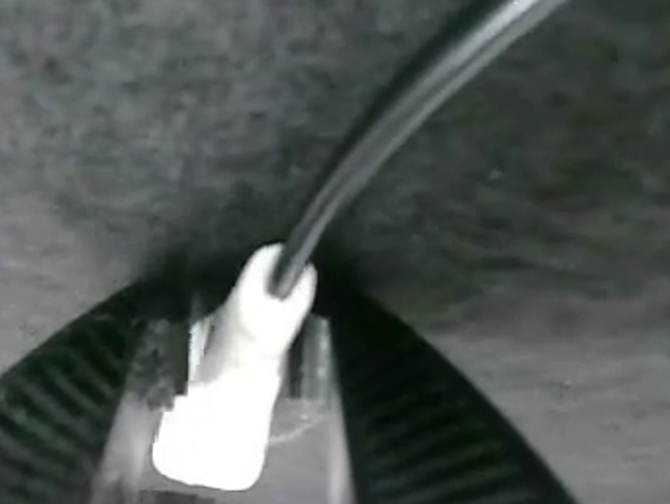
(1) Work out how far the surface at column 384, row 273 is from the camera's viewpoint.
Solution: About 10.6 cm
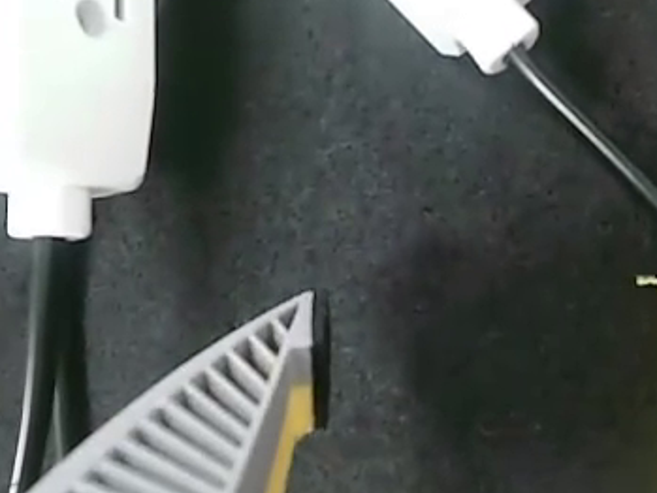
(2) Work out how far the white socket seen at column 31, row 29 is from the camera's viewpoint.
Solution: About 11.9 cm
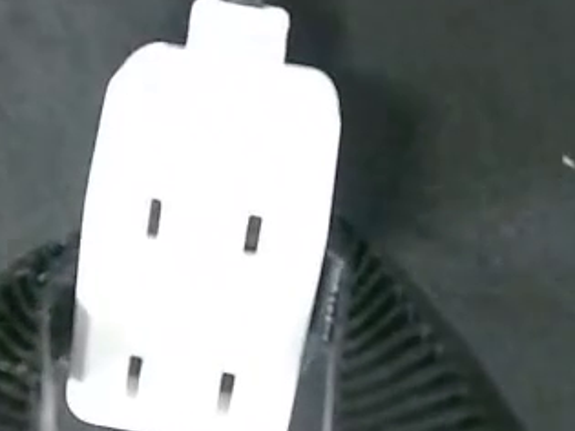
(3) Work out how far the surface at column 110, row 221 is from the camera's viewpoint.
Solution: About 10.7 cm
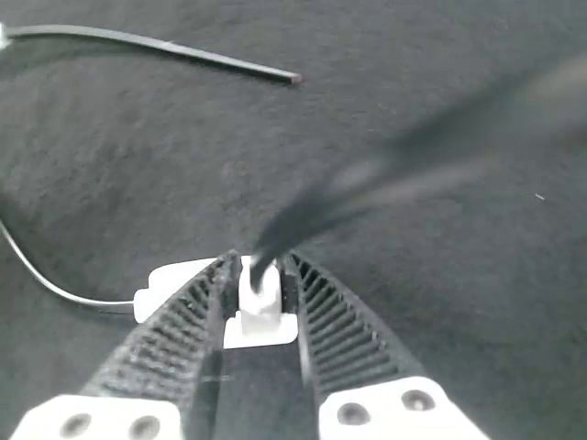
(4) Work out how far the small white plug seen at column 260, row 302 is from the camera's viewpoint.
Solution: About 11.9 cm
